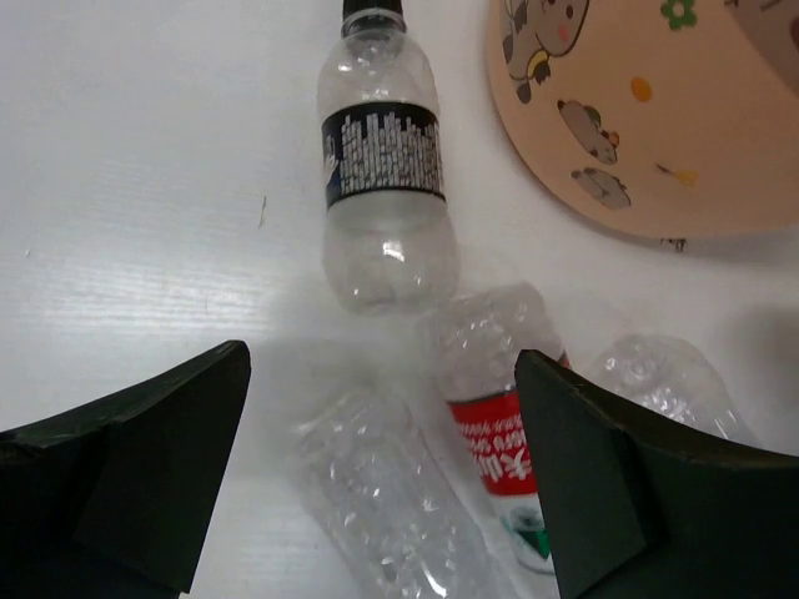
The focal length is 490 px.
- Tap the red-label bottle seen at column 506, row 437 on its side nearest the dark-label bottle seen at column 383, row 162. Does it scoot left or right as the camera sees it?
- right
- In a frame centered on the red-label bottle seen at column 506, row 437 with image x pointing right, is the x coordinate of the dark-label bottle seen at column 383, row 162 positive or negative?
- negative
